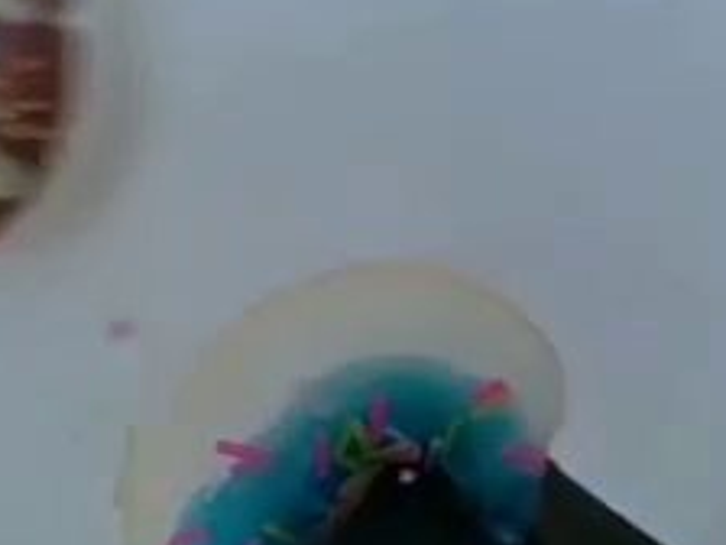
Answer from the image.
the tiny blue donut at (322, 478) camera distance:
100 millimeters
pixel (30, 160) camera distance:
113 millimeters
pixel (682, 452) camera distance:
140 millimeters
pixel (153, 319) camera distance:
136 millimeters
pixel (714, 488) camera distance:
140 millimeters
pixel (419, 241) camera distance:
134 millimeters
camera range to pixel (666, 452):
140 millimeters
